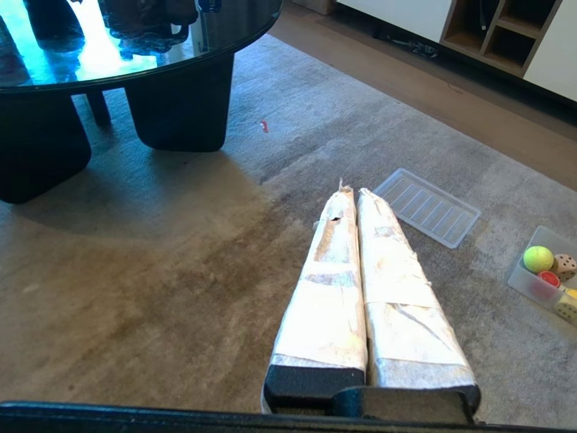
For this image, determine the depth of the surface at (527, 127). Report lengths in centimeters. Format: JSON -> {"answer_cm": 140.5}
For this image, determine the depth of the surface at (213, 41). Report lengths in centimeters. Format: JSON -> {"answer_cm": 71.7}
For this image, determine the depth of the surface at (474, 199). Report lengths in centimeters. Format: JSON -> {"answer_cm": 109.3}
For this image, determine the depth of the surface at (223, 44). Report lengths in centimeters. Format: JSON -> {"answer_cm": 70.8}
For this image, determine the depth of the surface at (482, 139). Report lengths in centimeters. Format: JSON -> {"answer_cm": 132.5}
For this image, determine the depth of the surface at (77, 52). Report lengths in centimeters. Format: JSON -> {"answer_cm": 65.1}
